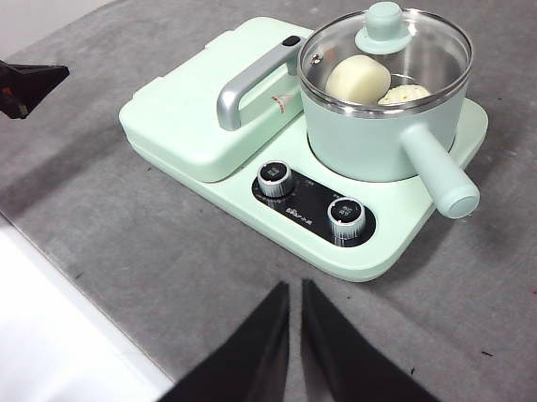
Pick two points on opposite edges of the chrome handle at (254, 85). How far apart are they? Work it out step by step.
True size: about 12.7 cm
Edge pixels: (218, 119), (301, 41)
Size in pixels = sqrt((301 - 218)^2 + (119 - 41)^2) = 114 px
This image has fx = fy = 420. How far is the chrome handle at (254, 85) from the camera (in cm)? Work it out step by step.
Distance = focal length * true size / size in pixels = 420 * 12.7 / 114 = 46.8 cm
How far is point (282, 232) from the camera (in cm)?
38.7
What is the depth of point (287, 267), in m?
0.423
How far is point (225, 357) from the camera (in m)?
0.081
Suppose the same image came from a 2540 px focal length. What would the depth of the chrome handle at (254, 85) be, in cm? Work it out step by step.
Distance = focal length * true size / size in pixels = 2540 * 12.7 / 114 = 283.0 cm
